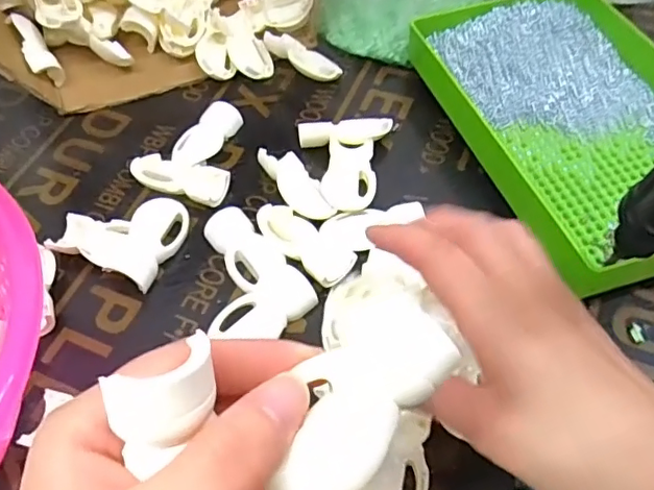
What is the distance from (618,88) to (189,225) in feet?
1.036

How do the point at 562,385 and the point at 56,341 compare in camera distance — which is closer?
the point at 562,385

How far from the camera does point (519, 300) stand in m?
0.228

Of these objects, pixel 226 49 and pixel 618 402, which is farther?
pixel 226 49

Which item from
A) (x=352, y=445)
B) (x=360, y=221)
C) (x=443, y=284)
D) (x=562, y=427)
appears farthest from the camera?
(x=360, y=221)

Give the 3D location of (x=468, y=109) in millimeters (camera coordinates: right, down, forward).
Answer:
(92, -88, 394)

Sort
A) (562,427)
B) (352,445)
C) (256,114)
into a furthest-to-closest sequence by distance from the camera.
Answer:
(256,114)
(562,427)
(352,445)

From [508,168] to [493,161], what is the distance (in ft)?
0.057

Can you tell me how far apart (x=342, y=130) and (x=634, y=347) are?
8.92 inches

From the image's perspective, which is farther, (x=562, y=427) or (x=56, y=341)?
(x=56, y=341)

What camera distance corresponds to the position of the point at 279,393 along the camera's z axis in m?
0.152

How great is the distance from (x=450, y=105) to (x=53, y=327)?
0.977 ft

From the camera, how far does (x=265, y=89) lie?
466mm

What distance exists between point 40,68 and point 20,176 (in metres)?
0.086

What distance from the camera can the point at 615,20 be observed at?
44.6cm

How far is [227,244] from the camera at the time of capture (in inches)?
14.54

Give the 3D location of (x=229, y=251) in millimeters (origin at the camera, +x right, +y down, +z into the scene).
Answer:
(-61, 4, 367)

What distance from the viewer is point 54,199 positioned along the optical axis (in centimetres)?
40.5

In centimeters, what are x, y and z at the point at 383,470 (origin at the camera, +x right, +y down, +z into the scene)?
(2.7, 10.9, 28.7)

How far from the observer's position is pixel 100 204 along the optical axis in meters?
0.401

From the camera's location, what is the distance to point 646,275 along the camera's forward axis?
35.8 centimetres

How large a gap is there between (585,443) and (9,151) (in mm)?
420

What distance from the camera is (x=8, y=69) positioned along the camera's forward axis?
0.401 m
